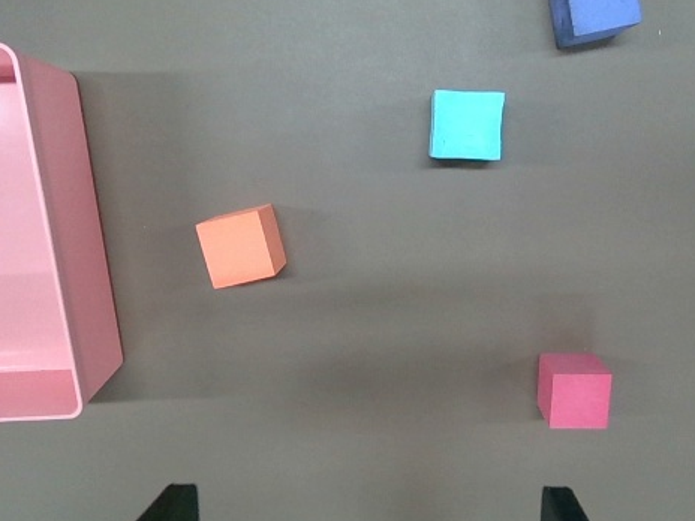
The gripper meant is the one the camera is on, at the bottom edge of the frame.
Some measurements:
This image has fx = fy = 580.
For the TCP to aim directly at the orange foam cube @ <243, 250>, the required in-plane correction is 143 mm left and 57 mm up.
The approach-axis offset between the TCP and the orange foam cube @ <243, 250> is 377 mm.
